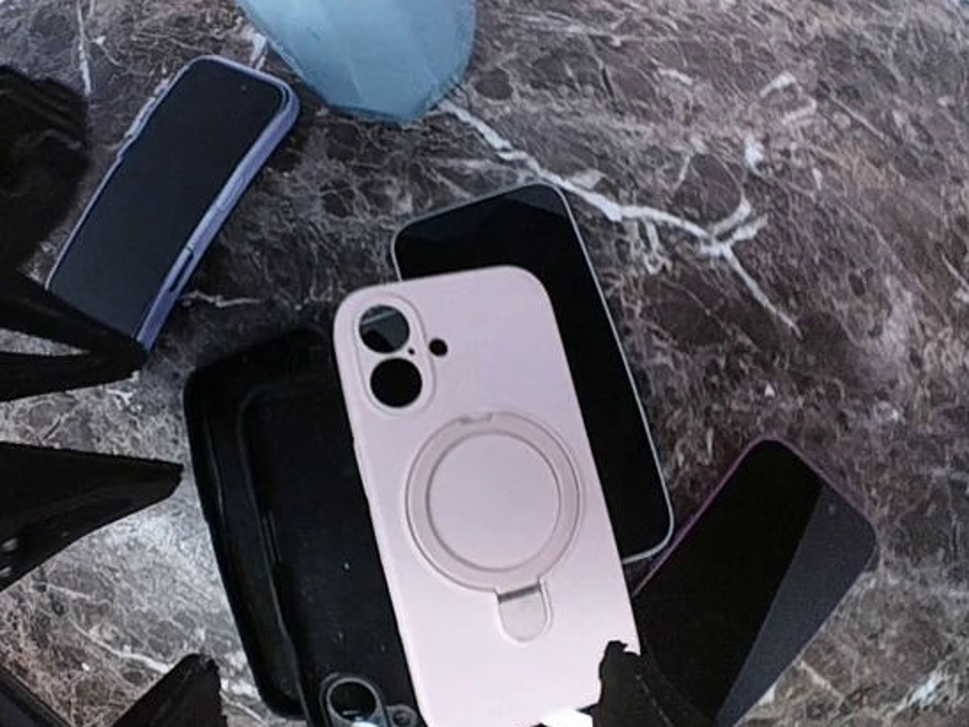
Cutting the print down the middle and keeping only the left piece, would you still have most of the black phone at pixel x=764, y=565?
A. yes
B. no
B.

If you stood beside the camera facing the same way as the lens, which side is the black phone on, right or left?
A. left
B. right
B.

